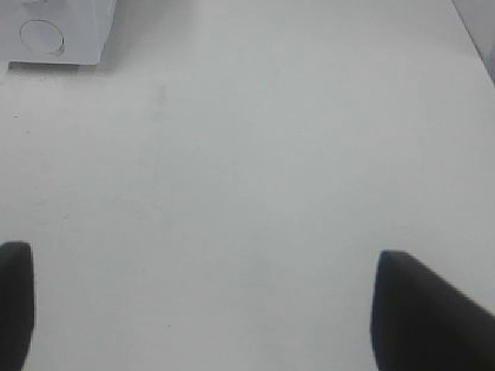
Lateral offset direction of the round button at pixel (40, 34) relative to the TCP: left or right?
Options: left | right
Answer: left
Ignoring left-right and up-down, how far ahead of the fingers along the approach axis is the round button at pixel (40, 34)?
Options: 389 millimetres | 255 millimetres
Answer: 389 millimetres
